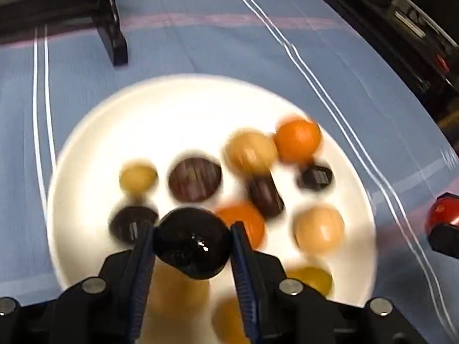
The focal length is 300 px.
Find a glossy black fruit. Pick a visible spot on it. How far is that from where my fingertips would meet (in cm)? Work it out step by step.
Where the fingertips would meet: pixel (189, 230), depth ≈ 13.1 cm
Glossy black fruit: pixel (191, 243), depth ≈ 10.8 cm
Forward = object depth − fingertip depth = 10.8 − 13.1 = -2.3 cm
Right of the fingertips ≈ 0.1 cm
Down from the fingertips ≈ -0.1 cm
Distance = √(forward² + right² + down²) = √((-2.3)² + 0.1² + (-0.1)²) = 2.3 cm
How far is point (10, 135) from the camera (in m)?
0.24
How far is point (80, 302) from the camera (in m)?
0.07
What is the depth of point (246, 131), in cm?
24.9
